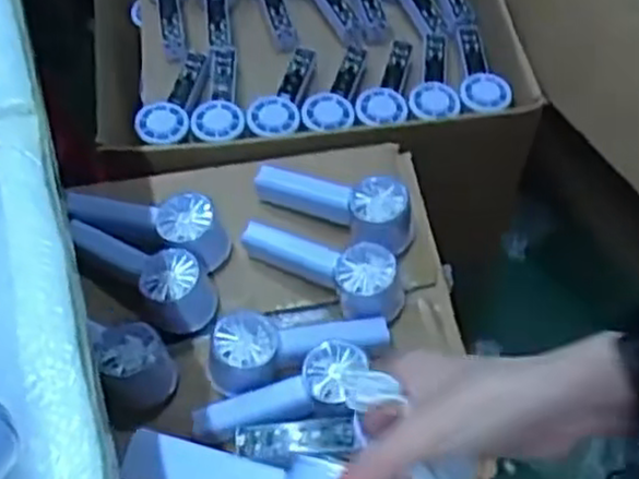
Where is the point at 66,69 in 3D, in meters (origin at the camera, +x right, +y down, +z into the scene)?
(-0.390, -0.262, 1.253)

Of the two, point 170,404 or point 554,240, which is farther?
point 554,240

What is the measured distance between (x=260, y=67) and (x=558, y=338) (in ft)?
1.946

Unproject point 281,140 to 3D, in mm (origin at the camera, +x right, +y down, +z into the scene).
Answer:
(-39, -101, 820)

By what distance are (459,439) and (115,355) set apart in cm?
36.9

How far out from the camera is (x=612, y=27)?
96.3cm

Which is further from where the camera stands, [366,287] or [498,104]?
[498,104]

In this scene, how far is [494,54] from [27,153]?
0.680m

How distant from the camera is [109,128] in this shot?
0.824 meters

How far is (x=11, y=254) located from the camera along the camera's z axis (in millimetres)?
378

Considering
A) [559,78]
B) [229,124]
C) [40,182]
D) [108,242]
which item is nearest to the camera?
[40,182]

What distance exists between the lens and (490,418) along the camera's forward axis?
36.5cm

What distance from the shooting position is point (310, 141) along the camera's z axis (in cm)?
82.1

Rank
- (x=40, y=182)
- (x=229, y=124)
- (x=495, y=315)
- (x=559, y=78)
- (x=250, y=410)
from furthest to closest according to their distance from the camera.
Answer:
(x=495, y=315) > (x=559, y=78) > (x=229, y=124) > (x=250, y=410) > (x=40, y=182)

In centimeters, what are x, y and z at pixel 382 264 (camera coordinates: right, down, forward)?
(5.5, 2.2, 69.1)

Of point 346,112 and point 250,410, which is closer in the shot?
point 250,410

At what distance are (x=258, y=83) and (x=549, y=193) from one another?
490 mm

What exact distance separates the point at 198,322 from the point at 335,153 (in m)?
0.227

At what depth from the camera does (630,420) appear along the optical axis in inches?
14.09

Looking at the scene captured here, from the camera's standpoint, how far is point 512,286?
120.2 cm

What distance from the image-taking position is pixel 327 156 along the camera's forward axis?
81.0cm

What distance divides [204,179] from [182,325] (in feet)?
0.544

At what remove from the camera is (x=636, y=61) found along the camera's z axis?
955 millimetres
